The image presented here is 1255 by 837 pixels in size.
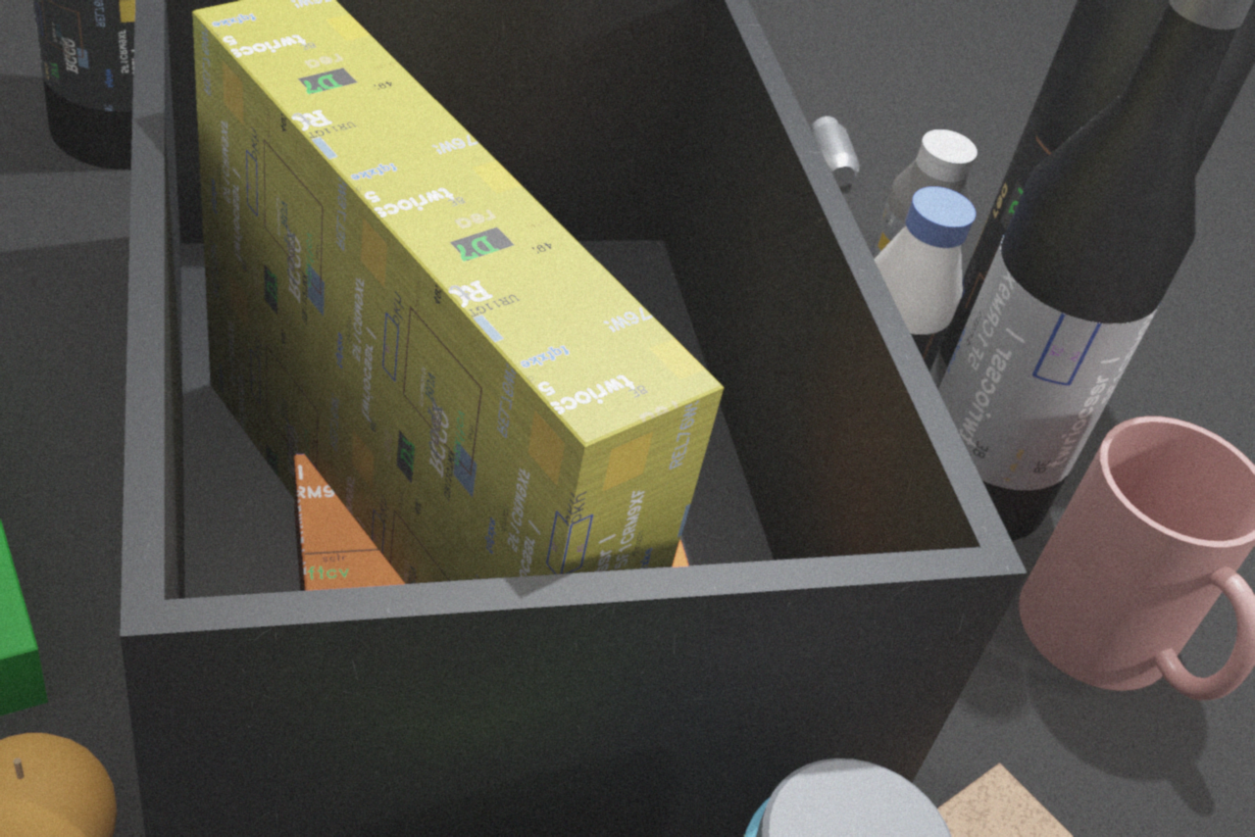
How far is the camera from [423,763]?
0.535m

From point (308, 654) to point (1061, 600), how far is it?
0.378 meters

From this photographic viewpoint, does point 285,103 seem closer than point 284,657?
No

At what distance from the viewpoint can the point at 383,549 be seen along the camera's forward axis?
64.2cm

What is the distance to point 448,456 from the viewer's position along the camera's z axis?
558mm

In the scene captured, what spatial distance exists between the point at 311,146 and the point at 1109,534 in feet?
1.236

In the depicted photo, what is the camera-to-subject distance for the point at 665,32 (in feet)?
2.610

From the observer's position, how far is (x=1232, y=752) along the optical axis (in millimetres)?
702

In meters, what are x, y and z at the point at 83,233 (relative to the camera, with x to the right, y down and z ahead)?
(-0.297, -0.101, 0.826)

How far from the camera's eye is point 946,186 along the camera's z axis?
0.830 m

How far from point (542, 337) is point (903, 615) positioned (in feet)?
0.524

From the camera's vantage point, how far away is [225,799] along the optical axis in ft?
1.724

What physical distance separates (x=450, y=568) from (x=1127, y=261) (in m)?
0.312

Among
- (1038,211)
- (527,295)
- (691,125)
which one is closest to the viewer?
(527,295)

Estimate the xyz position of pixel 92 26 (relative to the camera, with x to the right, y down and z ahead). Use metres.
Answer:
(-0.284, -0.208, 0.804)

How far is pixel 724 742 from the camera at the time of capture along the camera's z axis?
0.568 metres

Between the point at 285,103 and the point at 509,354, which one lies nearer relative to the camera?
the point at 509,354
